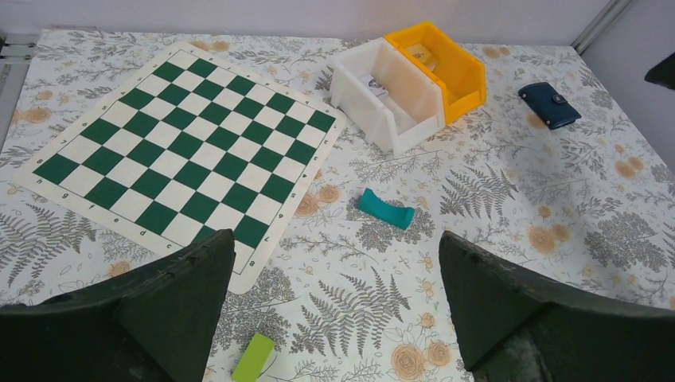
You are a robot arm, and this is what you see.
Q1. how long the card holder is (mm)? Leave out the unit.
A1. 111

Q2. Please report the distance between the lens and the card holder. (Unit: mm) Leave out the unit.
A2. 665

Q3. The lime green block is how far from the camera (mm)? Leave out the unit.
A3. 354

